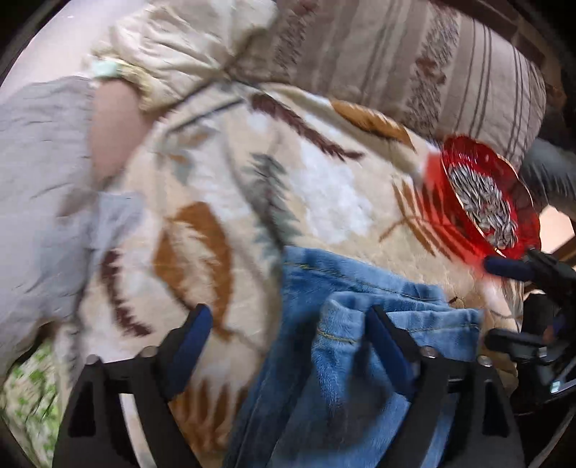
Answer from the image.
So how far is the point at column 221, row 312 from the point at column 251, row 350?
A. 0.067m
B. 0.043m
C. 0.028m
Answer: B. 0.043m
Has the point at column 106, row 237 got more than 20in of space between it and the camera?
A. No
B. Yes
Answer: A. No
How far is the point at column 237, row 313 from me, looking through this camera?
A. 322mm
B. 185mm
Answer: B. 185mm
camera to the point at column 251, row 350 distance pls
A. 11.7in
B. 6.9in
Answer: B. 6.9in
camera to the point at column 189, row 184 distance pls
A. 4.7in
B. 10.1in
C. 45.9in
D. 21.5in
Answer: B. 10.1in
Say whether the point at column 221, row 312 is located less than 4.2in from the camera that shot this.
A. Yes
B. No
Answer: B. No
